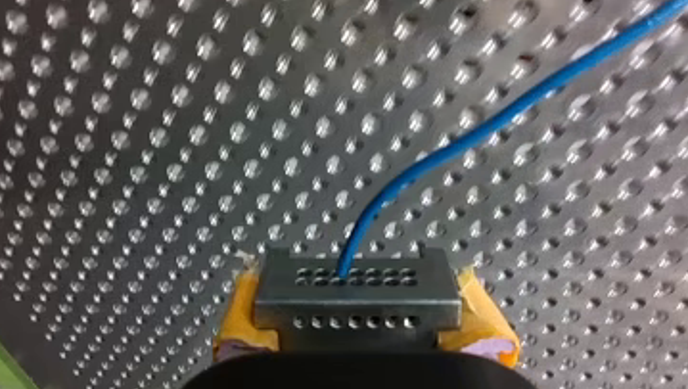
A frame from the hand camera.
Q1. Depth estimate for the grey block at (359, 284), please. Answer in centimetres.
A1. 12.0 centimetres

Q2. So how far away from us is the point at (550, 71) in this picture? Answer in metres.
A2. 0.211 metres

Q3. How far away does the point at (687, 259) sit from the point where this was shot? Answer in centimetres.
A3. 25.2 centimetres

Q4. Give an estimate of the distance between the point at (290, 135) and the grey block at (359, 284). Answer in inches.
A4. 5.5 inches

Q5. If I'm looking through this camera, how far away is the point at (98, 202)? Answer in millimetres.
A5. 300 millimetres

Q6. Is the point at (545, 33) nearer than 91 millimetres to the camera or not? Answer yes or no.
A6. no

